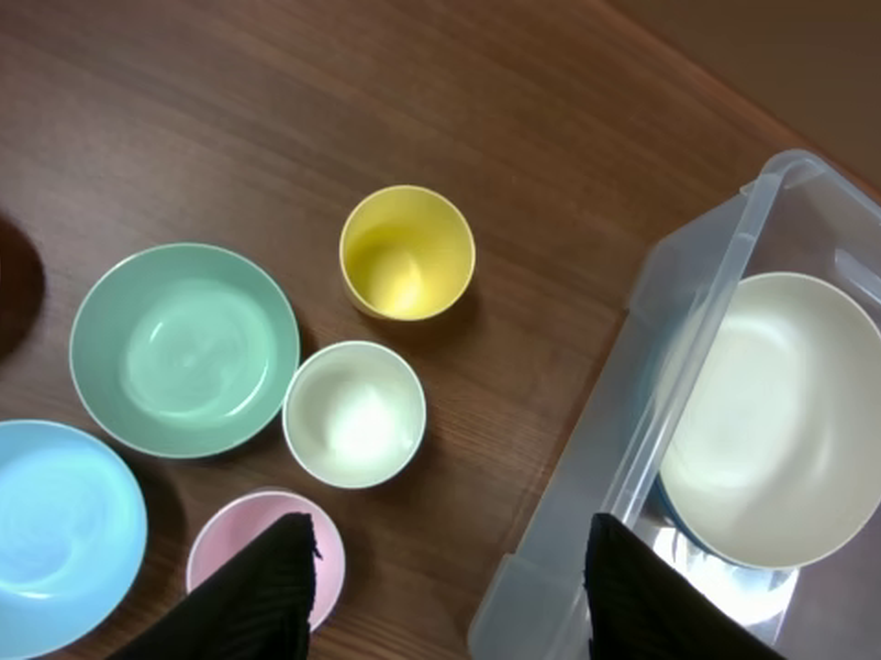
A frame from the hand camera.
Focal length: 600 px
Distance from the fingertips to the yellow cup: 12.7 inches.
The side-to-side move that centers the gripper on the light blue bowl at [10, 532] is 10.0 inches to the left.
The forward distance from the fingertips along the tool axis to the green bowl at [186, 329] is 10.4 inches.
In the pointing direction, the distance still to close between the jaws and the light blue bowl at [10, 532] is 7.1 inches.
